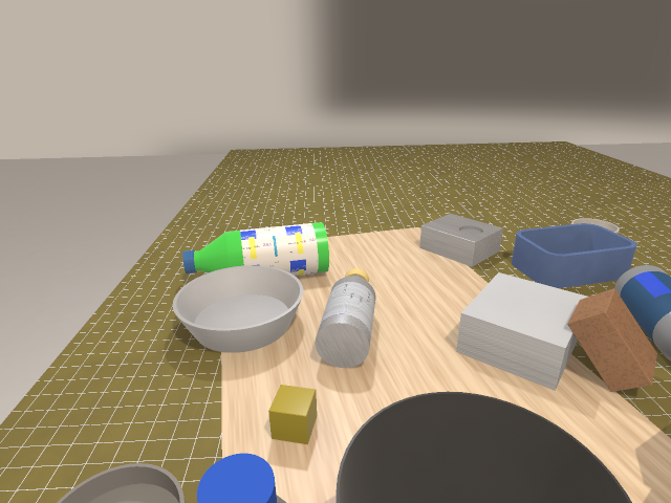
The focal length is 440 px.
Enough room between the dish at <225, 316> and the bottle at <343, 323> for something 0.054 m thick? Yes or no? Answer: No.
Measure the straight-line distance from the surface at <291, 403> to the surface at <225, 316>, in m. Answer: Approximately 0.185 m.
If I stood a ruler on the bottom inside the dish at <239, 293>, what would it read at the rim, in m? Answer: Approximately 0.032 m.
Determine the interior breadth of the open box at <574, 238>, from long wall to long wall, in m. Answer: Approximately 0.080 m.
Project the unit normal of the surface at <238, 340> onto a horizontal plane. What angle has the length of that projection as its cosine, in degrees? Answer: Approximately 24°.
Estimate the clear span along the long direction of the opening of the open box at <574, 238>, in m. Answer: Approximately 0.124 m.
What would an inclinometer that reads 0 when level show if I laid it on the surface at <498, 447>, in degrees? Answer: Approximately 90°.
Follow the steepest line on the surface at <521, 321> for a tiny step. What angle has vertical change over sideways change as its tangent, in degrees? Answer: Approximately 0°.
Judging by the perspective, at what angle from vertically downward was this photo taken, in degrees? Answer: Approximately 65°.
